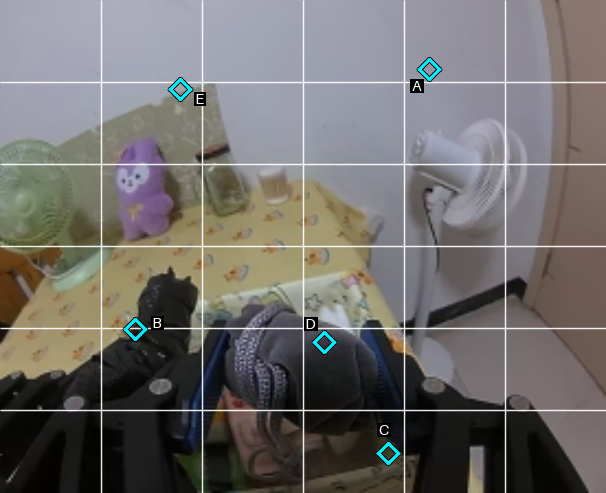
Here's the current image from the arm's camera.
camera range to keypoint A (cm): 64.0
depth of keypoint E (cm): 57.9
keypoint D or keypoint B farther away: keypoint B
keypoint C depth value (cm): 14.9
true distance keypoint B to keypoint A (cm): 82.5
